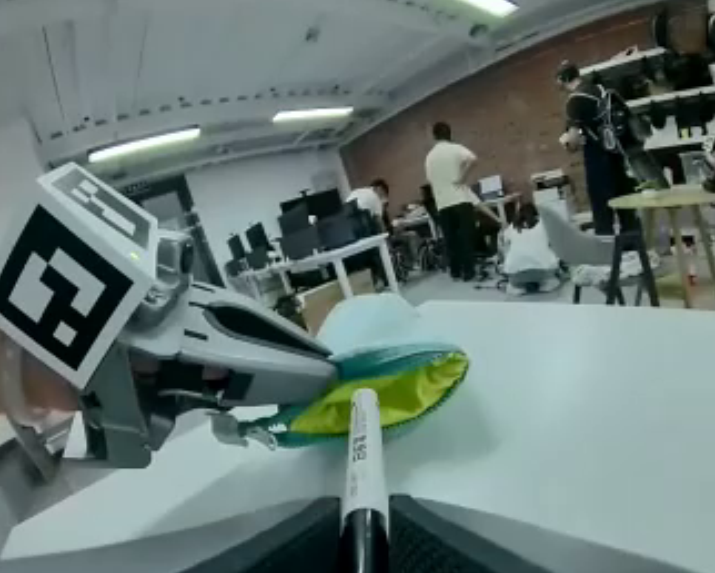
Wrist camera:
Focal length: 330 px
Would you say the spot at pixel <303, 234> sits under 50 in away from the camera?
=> Nope.
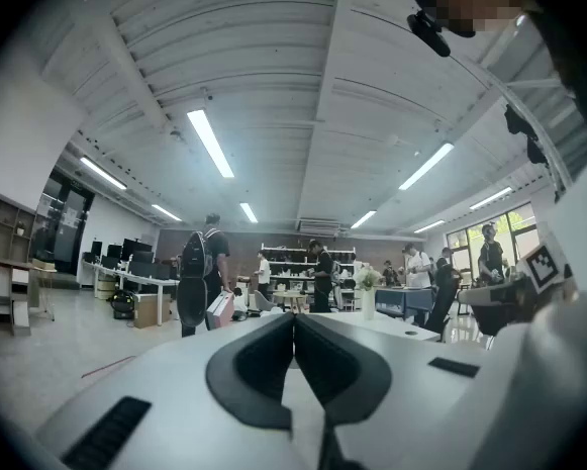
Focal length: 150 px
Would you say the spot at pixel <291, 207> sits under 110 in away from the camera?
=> Nope.
